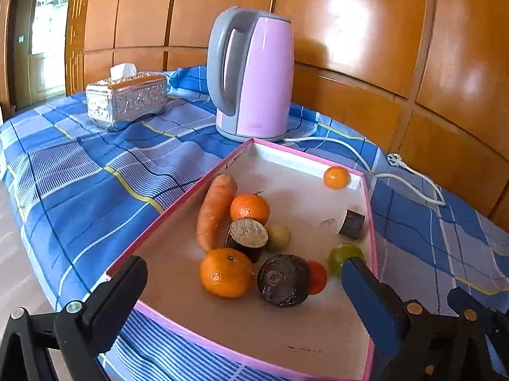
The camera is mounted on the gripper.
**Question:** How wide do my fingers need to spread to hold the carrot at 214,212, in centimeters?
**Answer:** About 2.8 centimeters

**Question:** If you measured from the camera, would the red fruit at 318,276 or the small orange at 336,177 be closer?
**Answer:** The red fruit

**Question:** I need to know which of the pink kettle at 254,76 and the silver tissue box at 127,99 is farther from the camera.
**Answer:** The silver tissue box

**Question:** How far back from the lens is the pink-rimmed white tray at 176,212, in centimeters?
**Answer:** About 20.8 centimeters

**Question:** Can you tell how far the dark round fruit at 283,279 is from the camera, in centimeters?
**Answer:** About 15.3 centimeters

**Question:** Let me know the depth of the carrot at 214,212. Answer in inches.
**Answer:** About 8.5 inches

